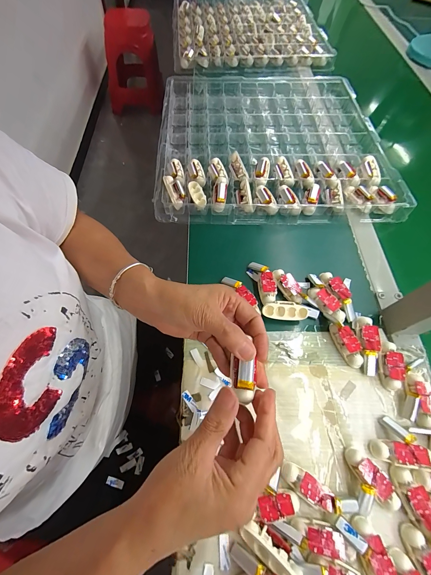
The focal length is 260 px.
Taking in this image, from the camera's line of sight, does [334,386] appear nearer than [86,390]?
No

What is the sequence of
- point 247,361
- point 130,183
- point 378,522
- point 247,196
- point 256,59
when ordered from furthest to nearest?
point 130,183 > point 256,59 > point 247,196 > point 378,522 > point 247,361

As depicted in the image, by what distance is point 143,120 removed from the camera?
5.713ft

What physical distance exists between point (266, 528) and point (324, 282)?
323 mm

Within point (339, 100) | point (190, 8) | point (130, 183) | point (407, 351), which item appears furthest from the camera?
point (130, 183)

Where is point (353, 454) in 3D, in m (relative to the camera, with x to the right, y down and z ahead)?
(0.159, 0.196, 0.328)

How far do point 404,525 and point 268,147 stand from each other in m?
0.643

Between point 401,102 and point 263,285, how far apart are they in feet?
3.812

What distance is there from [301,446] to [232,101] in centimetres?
73.0

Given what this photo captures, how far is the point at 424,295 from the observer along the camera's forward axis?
1.169ft

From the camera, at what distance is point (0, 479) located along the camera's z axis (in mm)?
193

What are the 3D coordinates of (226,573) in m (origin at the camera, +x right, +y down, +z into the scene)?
(0.009, 0.290, 0.274)

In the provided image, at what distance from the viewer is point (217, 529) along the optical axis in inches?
7.35

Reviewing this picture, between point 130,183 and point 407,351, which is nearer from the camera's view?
point 407,351

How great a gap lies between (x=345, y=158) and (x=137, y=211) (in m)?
1.248

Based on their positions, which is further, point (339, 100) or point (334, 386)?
point (339, 100)

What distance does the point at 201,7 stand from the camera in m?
0.882

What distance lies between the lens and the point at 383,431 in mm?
348

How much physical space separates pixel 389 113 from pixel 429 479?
4.455 ft

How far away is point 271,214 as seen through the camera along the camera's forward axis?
500 millimetres

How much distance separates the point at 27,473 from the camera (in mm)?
224

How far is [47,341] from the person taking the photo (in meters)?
0.234

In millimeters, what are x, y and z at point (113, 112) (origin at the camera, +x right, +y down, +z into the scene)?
(-751, -1276, 1772)
